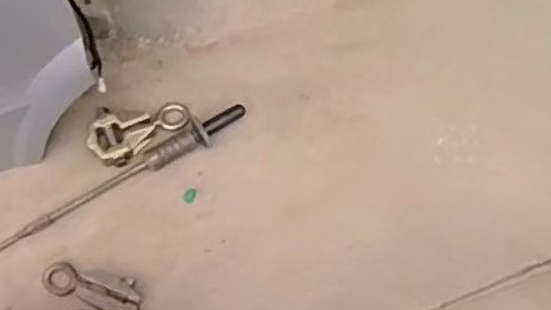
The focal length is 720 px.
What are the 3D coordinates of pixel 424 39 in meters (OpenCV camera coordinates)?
(0.328, -0.254, 1.600)

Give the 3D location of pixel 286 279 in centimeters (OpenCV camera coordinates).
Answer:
(2.0, 23.8, 138.4)

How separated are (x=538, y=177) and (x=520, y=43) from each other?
317mm

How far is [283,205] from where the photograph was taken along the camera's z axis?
142.9 cm

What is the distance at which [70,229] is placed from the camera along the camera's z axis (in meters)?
1.399

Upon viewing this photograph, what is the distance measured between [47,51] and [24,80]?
7.3 centimetres

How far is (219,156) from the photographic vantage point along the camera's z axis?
145.6cm

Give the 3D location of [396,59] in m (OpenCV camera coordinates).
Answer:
(0.262, -0.207, 1.573)

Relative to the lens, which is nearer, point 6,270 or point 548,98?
point 6,270

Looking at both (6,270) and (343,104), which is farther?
(343,104)

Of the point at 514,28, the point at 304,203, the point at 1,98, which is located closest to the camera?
the point at 1,98

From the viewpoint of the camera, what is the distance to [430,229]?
4.745ft

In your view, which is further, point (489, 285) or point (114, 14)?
point (114, 14)

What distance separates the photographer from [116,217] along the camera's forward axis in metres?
1.410

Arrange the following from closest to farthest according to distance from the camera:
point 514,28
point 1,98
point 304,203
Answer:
point 1,98, point 304,203, point 514,28

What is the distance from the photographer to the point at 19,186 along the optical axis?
1.418 metres

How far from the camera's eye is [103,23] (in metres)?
1.517

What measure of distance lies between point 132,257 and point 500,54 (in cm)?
89.8

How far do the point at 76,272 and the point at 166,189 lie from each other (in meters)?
0.232

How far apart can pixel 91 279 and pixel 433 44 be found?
0.877 meters

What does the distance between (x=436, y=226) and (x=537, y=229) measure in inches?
7.62

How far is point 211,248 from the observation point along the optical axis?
1.394 metres

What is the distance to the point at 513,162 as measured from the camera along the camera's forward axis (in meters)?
1.510
